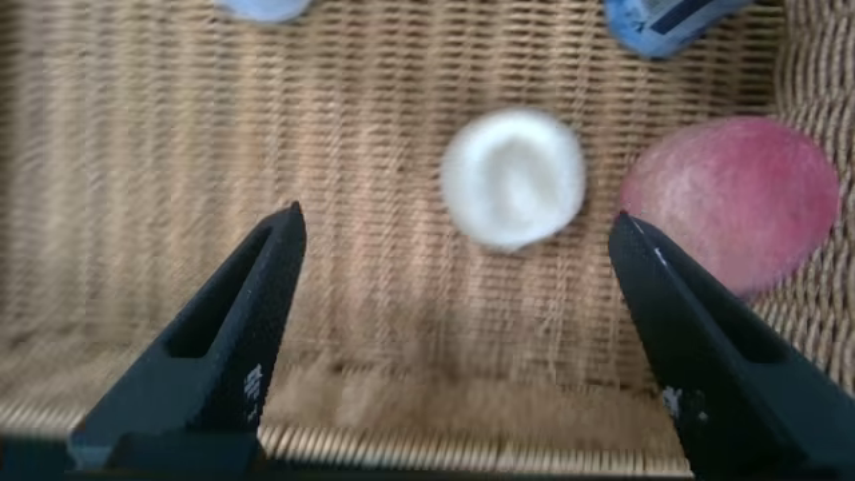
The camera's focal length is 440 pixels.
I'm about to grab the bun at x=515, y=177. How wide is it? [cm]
Roughly 5.7cm
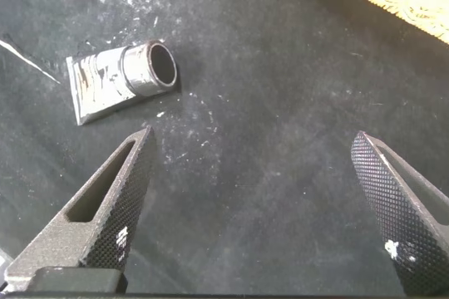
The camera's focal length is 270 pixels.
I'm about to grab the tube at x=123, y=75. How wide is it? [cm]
Roughly 5.0cm
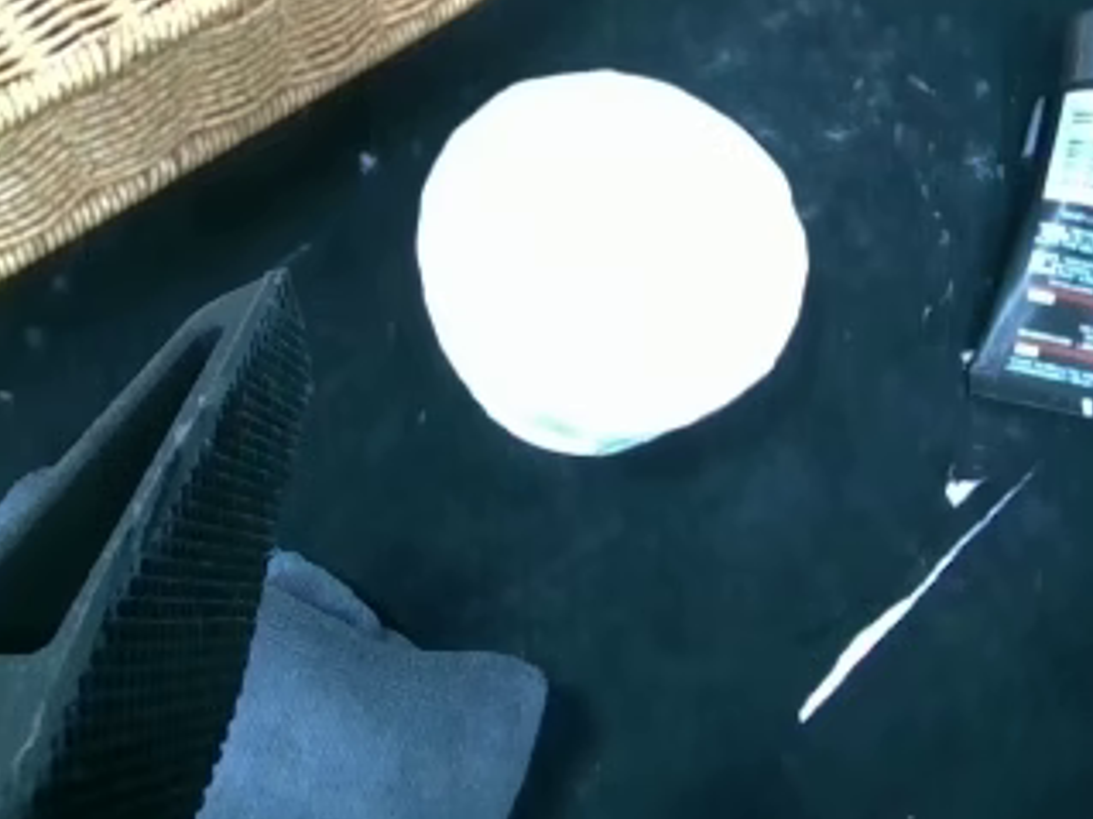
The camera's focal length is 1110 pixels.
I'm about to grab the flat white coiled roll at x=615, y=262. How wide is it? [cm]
Roughly 10.5cm
